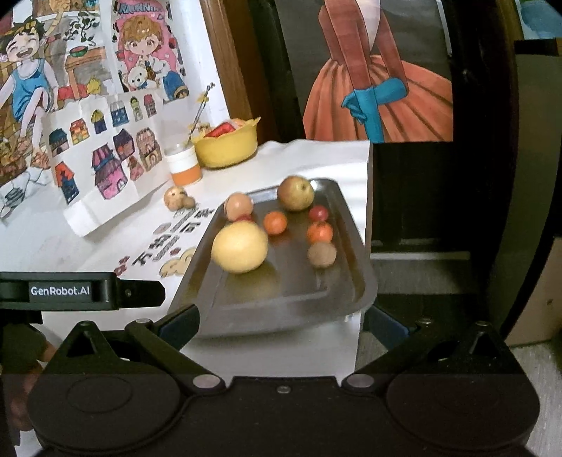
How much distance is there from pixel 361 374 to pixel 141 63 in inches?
30.13

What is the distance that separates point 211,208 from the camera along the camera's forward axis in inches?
19.24

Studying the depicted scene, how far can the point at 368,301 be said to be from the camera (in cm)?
20.3

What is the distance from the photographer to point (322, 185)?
0.436 m

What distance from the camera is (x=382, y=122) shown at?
875mm

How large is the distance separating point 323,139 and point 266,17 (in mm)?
558

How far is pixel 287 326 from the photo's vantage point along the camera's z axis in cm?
20.7

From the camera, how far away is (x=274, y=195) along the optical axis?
0.454 metres

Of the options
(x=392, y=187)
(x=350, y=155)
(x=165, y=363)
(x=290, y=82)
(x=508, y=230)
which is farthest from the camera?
(x=392, y=187)

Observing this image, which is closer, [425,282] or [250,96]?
[250,96]

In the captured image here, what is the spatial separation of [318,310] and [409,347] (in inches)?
6.31

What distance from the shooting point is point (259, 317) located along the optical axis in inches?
9.38

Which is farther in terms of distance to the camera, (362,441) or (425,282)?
(425,282)

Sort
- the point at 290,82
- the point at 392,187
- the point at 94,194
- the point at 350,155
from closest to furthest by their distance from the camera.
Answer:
the point at 94,194
the point at 350,155
the point at 290,82
the point at 392,187

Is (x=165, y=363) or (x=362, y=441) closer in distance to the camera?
(x=362, y=441)

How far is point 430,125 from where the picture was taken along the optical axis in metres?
0.820

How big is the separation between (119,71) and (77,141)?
8.57 inches

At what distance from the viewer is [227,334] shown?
0.214m

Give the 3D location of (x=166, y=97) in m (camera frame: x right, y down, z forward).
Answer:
(-0.325, -0.404, 0.600)

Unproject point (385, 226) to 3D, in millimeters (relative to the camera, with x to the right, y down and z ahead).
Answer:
(468, -74, 1142)

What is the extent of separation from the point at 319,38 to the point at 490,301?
1.198 m

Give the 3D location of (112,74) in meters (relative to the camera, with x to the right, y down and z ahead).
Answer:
(-0.397, -0.390, 0.420)

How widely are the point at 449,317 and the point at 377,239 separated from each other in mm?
504
